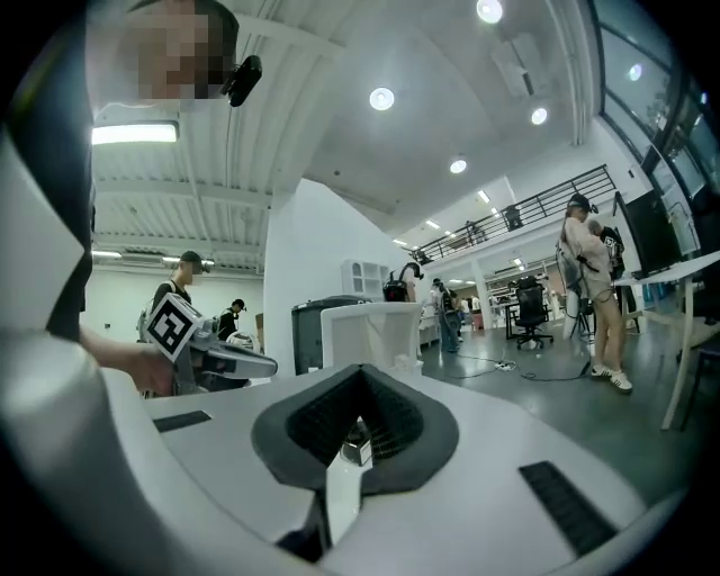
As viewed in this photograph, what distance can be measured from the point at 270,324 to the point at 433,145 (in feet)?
17.050

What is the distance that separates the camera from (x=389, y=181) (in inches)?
186.46

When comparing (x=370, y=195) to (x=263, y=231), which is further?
(x=370, y=195)

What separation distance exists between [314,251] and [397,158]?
137.68 inches

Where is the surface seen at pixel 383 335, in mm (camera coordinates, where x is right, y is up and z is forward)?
(95, -229, 718)

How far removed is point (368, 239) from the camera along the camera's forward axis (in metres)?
3.691

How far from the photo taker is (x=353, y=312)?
65.4cm

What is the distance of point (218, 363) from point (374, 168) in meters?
5.221

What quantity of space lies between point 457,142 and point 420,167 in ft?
4.056

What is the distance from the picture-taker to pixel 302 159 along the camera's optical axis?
1436mm

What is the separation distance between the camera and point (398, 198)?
18.157ft

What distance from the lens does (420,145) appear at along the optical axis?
3535 millimetres

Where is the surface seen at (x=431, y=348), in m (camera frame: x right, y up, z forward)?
(1.554, -1.444, 3.491)

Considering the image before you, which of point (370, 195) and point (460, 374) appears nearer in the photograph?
point (460, 374)

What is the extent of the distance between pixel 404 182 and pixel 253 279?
17.193ft

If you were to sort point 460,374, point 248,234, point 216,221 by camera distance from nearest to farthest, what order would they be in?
point 460,374 → point 216,221 → point 248,234

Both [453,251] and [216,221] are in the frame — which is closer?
[216,221]

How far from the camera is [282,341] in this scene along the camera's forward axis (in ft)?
4.801

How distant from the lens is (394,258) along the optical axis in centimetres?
398.6

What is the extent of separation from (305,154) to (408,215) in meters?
5.672

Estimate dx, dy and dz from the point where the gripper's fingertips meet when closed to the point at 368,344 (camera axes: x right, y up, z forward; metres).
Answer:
(0.038, -0.211, 0.597)

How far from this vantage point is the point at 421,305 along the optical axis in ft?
2.424

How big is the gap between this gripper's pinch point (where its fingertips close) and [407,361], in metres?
0.776

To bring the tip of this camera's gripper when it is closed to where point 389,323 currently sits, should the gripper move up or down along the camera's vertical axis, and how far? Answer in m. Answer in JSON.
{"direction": "down", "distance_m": 0.120}

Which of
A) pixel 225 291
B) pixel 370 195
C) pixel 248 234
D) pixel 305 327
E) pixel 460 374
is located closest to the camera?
pixel 305 327

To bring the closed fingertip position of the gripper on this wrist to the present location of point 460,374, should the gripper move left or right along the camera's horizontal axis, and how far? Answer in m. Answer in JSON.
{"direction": "right", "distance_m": 1.246}

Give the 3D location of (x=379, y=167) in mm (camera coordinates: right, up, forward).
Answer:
(510, 3194, 4168)
